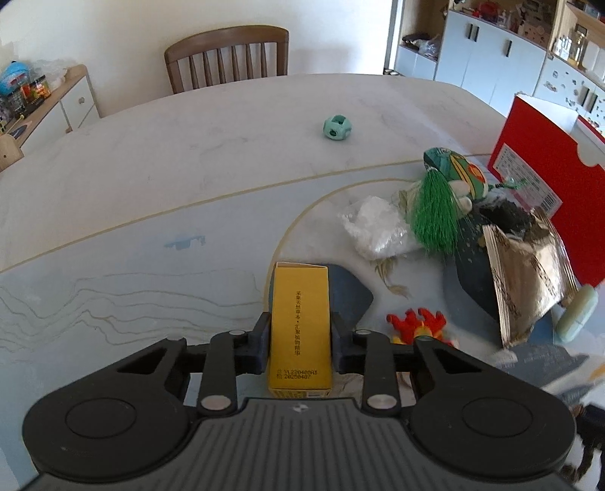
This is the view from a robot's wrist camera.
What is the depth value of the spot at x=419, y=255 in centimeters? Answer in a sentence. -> It's about 20.8 cm away.
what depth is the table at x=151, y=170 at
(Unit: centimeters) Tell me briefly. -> 27.1 cm from the camera.
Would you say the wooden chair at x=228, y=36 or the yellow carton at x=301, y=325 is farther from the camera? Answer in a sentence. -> The farther one is the wooden chair.
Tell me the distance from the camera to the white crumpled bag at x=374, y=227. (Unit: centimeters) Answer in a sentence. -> That's 19.0 cm.
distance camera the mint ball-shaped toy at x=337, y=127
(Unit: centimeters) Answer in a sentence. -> I'd estimate 28.8 cm.
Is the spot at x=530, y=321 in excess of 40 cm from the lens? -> no
